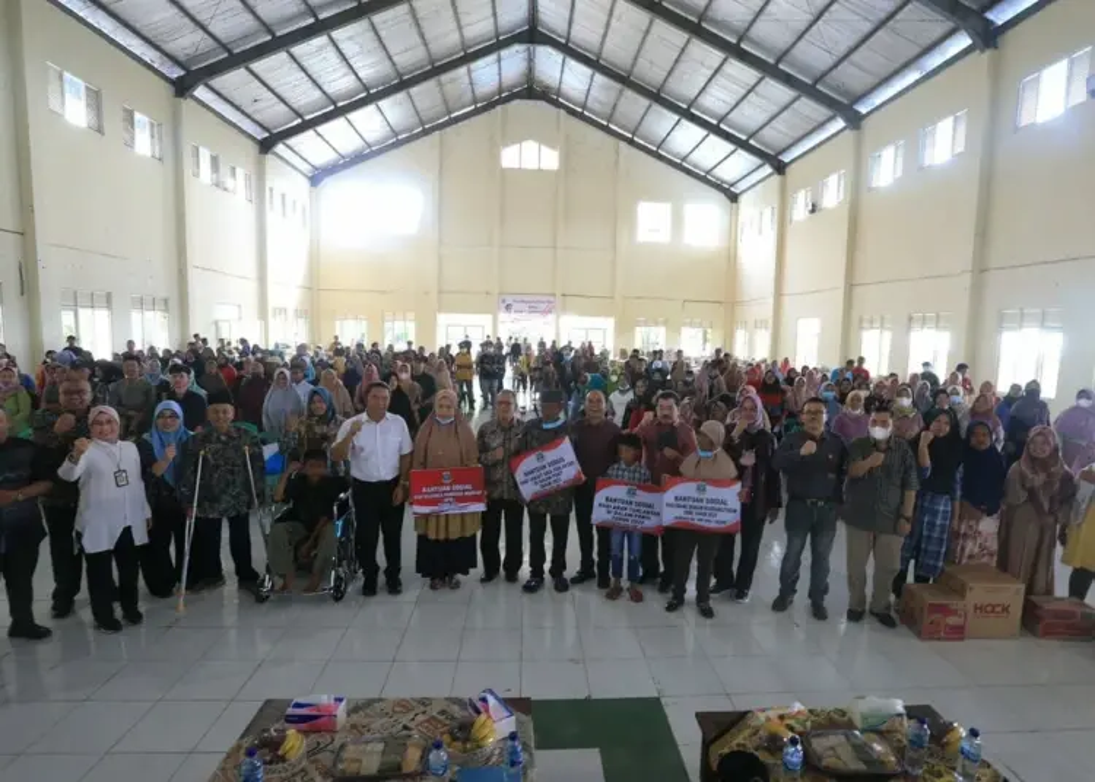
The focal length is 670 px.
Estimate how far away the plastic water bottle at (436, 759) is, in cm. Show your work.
Edges: (438, 739), (436, 779)
True size ≈ 15.4 cm
Apparent size = √((438 - 436)² + (779 - 739)²) = 40 px
Depth = focal length × true size / apparent size = 670 × 15.4 / 40 = 257.9 cm
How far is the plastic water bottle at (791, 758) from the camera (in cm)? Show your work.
Edges: (793, 734), (793, 781)
True size ≈ 19.1 cm
Apparent size = 781 - 734 = 47 px
Depth = focal length × true size / apparent size = 670 × 19.1 / 47 = 272.3 cm
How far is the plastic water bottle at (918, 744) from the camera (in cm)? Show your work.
Edges: (921, 718), (912, 776)
True size ≈ 24.4 cm
Apparent size = √((921 - 912)² + (776 - 718)²) = 59 px
Depth = focal length × true size / apparent size = 670 × 24.4 / 59 = 277.1 cm
